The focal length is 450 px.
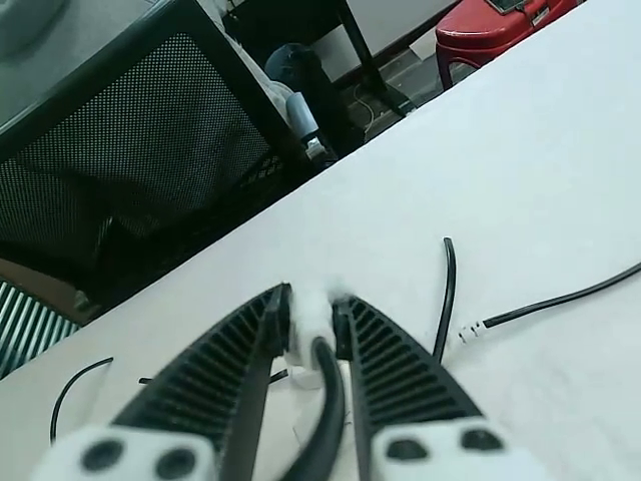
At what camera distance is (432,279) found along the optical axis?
0.963ft

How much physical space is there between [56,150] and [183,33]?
0.669 feet

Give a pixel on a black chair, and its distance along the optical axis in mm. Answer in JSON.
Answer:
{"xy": [151, 131], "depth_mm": 547}

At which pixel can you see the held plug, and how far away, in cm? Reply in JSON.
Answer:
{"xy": [308, 325], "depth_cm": 12.5}

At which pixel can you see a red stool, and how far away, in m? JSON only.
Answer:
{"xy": [491, 30], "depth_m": 0.783}

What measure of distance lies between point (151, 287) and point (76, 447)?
39.9 cm

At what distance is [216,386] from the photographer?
9.3 centimetres

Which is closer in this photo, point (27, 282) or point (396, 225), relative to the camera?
point (396, 225)

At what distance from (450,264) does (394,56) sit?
3.967ft

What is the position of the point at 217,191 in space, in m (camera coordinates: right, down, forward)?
(-0.137, -0.060, 0.648)

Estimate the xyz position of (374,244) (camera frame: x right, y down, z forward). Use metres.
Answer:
(0.044, 0.007, 0.338)

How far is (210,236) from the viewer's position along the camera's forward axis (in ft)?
2.247

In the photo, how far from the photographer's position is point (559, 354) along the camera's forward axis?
22.9 centimetres

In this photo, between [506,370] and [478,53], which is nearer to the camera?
[506,370]

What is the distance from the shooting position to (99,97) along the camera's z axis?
0.493 metres

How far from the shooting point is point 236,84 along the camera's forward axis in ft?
1.751

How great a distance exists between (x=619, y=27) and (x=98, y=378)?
519mm

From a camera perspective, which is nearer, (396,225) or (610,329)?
(610,329)

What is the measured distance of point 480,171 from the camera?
13.00 inches

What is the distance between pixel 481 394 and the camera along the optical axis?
23.5cm
